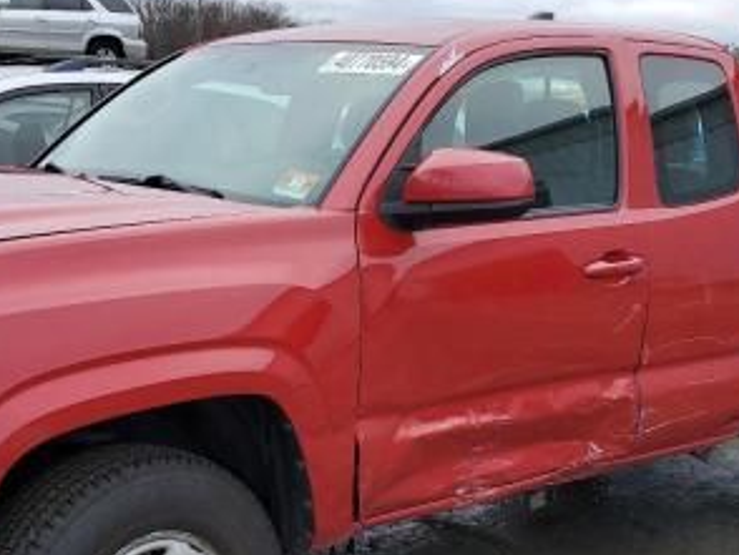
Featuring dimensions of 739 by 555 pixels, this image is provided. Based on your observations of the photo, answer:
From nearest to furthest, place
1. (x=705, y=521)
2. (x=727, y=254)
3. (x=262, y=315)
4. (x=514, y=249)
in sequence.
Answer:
(x=262, y=315), (x=514, y=249), (x=727, y=254), (x=705, y=521)

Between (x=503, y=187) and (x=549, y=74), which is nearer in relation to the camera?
(x=503, y=187)

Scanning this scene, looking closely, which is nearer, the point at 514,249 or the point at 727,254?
the point at 514,249

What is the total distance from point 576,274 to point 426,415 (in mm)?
669

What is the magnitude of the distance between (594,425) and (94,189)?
1676mm

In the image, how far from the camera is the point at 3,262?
278 cm

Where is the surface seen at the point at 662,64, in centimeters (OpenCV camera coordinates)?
(96, -69, 446)

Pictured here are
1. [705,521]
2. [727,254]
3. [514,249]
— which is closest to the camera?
[514,249]

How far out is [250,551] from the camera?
10.4 ft

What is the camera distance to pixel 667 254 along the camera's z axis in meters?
4.18

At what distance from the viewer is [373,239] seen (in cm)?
339

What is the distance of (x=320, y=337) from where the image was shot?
3.25 m

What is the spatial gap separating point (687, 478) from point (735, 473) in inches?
11.1

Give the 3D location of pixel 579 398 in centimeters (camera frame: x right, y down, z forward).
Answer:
(63, 37, 399)

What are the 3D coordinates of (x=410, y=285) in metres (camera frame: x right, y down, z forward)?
(0.11, 0.02, 3.45)

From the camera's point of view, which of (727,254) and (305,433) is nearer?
(305,433)

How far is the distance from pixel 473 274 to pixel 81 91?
12.6ft

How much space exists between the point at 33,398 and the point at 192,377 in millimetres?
394

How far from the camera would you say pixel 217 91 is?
13.7 ft

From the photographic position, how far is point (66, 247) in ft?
9.49

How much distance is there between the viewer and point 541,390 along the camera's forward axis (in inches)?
153

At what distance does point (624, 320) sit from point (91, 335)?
1848mm

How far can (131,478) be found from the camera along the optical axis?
293cm
